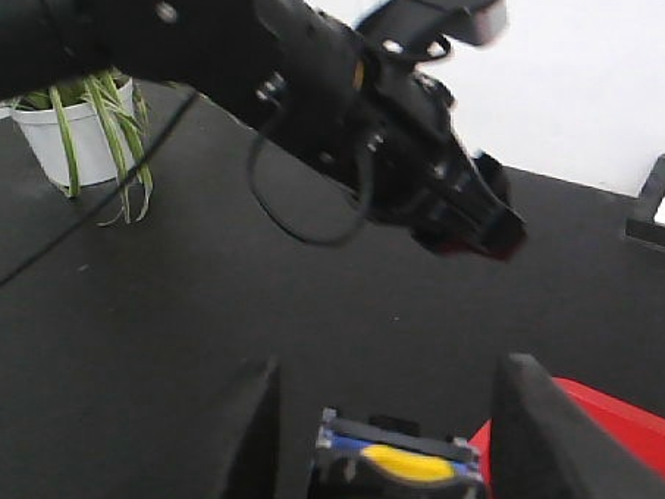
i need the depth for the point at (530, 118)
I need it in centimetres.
94.0cm
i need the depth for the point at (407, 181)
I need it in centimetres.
33.5cm
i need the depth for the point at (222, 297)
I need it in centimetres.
82.7cm
